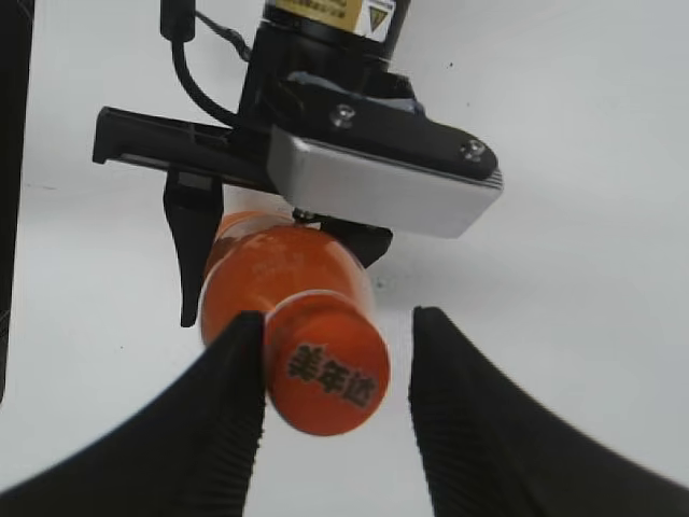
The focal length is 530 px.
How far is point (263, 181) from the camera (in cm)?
21.8
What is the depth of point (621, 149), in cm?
39.8
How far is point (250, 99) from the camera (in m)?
0.206
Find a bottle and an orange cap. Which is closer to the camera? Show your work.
Bottle: pixel (273, 266), depth: about 15.9 cm
Orange cap: pixel (326, 354), depth: about 12.1 cm
Compare the depths: 12.1 < 15.9
Answer: orange cap
